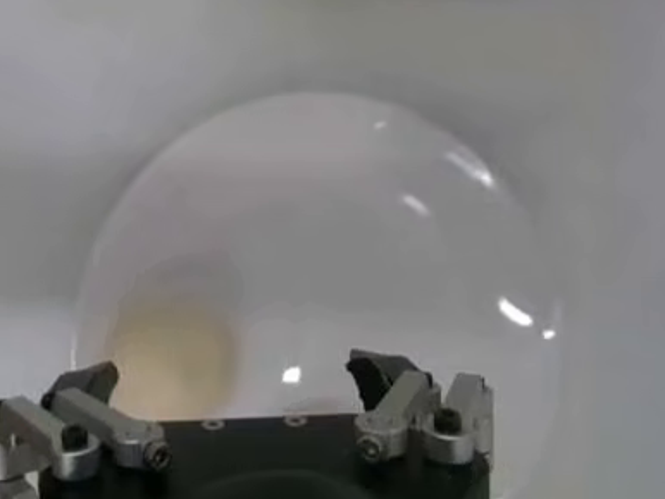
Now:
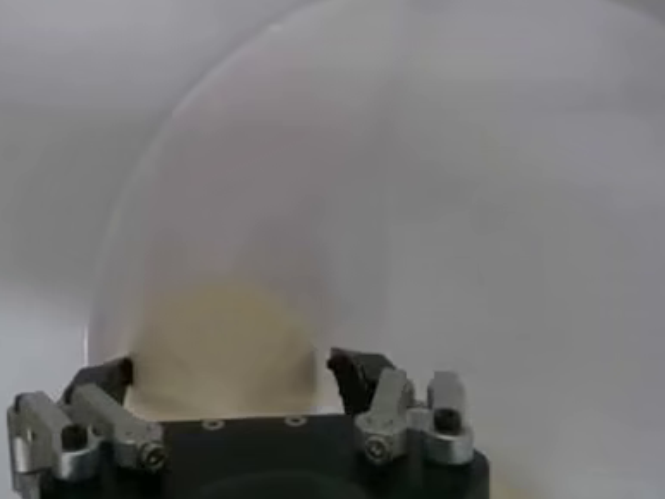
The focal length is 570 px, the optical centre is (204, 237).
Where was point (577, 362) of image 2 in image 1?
[399, 339]
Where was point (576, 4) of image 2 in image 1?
[389, 102]
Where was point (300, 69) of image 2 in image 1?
[208, 153]
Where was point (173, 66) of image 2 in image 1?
[120, 150]
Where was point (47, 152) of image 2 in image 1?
[33, 214]
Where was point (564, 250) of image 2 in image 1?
[387, 266]
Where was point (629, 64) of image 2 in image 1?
[422, 142]
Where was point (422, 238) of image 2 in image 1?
[295, 262]
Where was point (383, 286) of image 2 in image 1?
[270, 296]
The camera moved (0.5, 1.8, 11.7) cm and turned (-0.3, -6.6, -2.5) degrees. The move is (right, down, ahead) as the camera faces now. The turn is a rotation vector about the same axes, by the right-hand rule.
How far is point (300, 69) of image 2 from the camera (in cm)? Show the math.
Same point in image 1: (208, 153)
Lens distortion: small
Corrected for the turn = (208, 153) rotated by (0.3, 6.6, 2.5) degrees = (278, 151)
Disparity in y = 151 - 69 = 82 px
Pixels from centre = 151 - 237 = -86 px
Depth = (focal length * move down - pixels from centre * move ahead) / disparity = (570 * 1.8 - (-86) * 11.7) / 82 = (1026 - (-1006.2)) / 82 = 2032.2 / 82 = 24.8 cm
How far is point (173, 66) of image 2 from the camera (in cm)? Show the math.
Same point in image 1: (120, 150)
Lens distortion: small
Corrected for the turn = (120, 150) rotated by (0.3, 6.6, 2.5) degrees = (190, 146)
Disparity in y = 146 - 66 = 80 px
Pixels from centre = 146 - 237 = -91 px
Depth = (focal length * move down - pixels from centre * move ahead) / disparity = (570 * 1.8 - (-91) * 11.7) / 80 = (1026 - (-1064.7)) / 80 = 2090.7 / 80 = 26.1 cm
